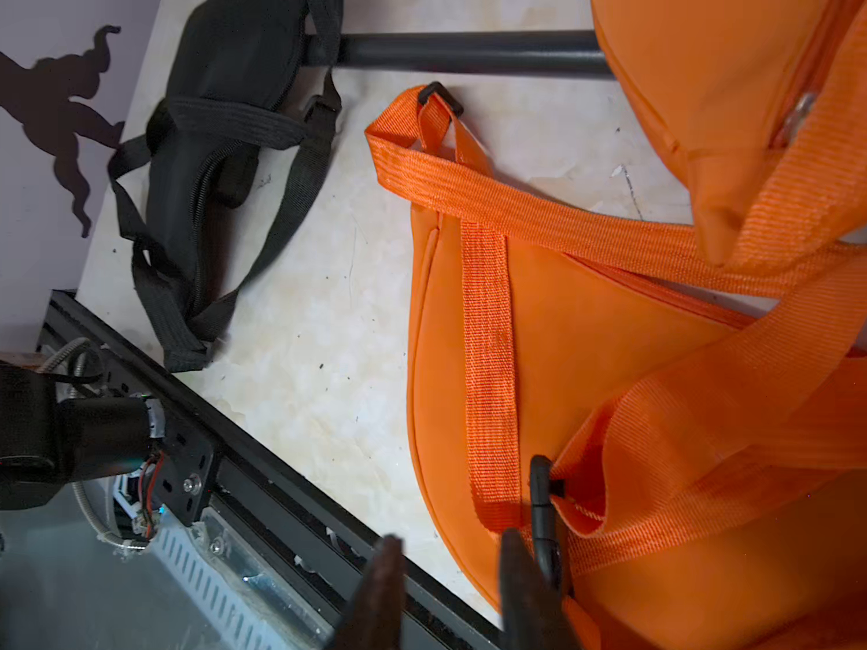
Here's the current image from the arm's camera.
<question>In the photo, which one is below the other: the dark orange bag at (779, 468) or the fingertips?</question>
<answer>In the photo, the fingertips are below the dark orange bag at (779, 468).</answer>
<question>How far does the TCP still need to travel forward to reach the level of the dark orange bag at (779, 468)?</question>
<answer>Approx. 5.2 cm.</answer>
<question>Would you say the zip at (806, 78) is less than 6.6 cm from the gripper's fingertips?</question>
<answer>No.</answer>
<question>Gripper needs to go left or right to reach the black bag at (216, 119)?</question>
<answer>Left!</answer>
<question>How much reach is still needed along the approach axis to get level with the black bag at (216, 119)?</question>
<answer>Around 26.1 cm to go.</answer>
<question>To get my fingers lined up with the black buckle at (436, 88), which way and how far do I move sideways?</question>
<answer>Probably 1.1 cm left.</answer>
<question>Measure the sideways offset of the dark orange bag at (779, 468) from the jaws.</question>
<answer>Just about 12.7 cm right.</answer>
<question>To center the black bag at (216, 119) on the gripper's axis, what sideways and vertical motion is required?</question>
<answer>It's 17.7 cm left and 9.2 cm up.</answer>
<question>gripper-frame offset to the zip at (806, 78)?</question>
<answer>Move 9.0 cm right, 9.8 cm up and 5.4 cm forward.</answer>
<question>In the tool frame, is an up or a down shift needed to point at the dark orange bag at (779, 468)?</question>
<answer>It's down.</answer>
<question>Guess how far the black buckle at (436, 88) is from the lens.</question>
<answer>Its depth is about 23.6 cm.</answer>
